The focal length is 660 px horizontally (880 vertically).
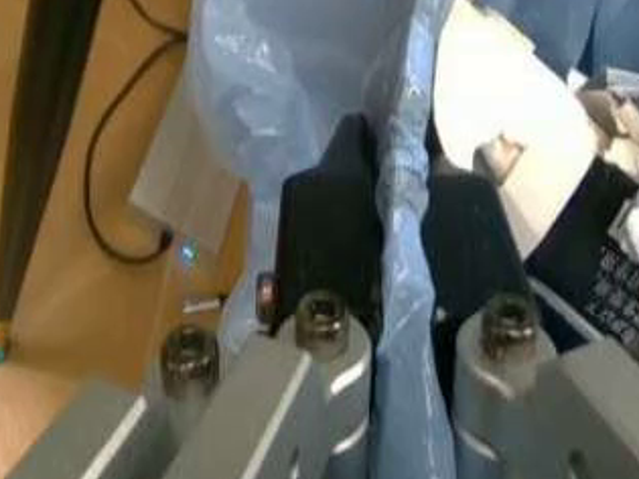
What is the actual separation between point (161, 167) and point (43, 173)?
1.223 feet

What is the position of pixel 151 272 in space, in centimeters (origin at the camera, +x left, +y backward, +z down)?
(23.2, -91.9, 3.4)

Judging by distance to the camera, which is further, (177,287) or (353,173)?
(177,287)

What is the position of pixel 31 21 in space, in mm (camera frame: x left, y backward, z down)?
(198, -445, -112)

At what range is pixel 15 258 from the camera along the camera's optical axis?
65.0cm

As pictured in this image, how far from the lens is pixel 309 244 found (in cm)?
10.8

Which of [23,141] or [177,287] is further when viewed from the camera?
[177,287]

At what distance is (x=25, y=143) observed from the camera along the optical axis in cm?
52.7

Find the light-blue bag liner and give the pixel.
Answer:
(351, 21)

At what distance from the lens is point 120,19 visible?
101.9 centimetres

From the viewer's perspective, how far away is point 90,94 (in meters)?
0.965

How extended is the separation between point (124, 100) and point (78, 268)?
8.30 inches

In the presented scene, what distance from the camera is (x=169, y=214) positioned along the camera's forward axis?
3.004ft

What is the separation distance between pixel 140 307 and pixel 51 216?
0.152m

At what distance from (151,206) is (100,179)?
0.090 meters

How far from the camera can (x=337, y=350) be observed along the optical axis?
9.4cm

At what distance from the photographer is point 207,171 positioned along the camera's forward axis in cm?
95.1
